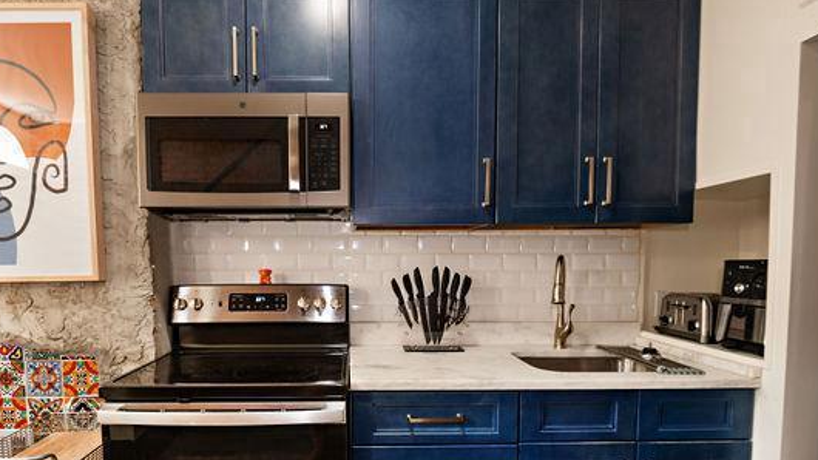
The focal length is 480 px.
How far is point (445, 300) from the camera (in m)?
2.108
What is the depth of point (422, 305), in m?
2.107
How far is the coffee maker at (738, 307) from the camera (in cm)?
167.9
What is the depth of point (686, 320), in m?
1.879
